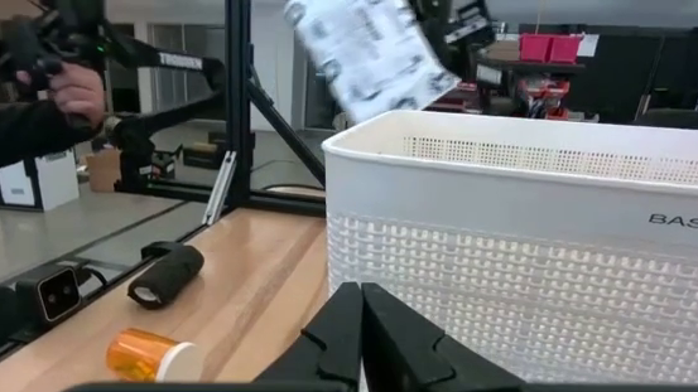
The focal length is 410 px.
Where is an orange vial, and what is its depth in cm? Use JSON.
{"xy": [145, 357], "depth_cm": 31.5}
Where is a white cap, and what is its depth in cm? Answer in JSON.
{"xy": [182, 361], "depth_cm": 31.6}
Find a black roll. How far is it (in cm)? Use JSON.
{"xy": [154, 289], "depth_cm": 43.7}
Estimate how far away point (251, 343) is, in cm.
39.7
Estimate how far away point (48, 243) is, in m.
2.67
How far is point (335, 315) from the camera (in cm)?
8.2
